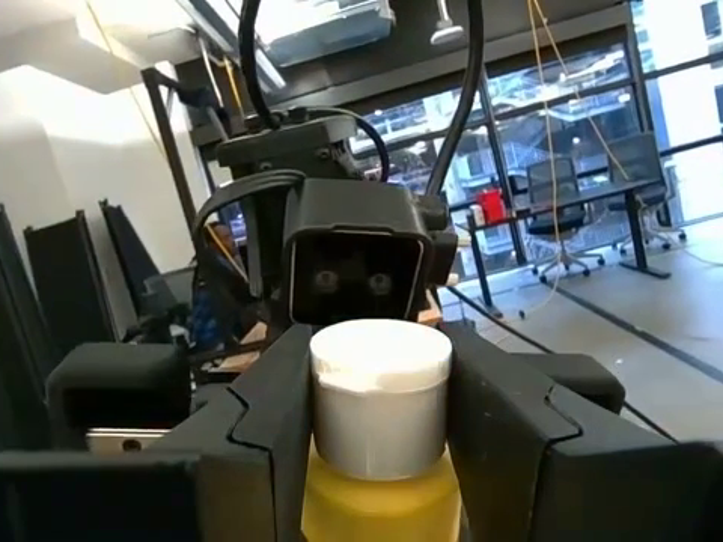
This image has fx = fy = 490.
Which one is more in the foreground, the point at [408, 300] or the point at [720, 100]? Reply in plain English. Of the point at [408, 300] and the point at [720, 100], the lower depth value goes to the point at [408, 300].
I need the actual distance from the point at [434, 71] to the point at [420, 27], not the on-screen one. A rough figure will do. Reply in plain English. The distance separating the point at [434, 71] and the point at [420, 27] is roughly 44 cm.
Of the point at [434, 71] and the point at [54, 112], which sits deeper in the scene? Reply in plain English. Seen from the camera, of the point at [434, 71] and the point at [54, 112] the further one is the point at [434, 71].
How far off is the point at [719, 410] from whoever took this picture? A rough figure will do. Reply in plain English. The camera depth at the point at [719, 410] is 220 cm.
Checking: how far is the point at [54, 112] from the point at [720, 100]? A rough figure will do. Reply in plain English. distance from the point at [54, 112] to the point at [720, 100] is roughly 606 cm
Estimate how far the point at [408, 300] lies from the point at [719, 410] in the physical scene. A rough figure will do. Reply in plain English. The vector from the point at [719, 410] to the point at [408, 300] has a length of 262 cm.
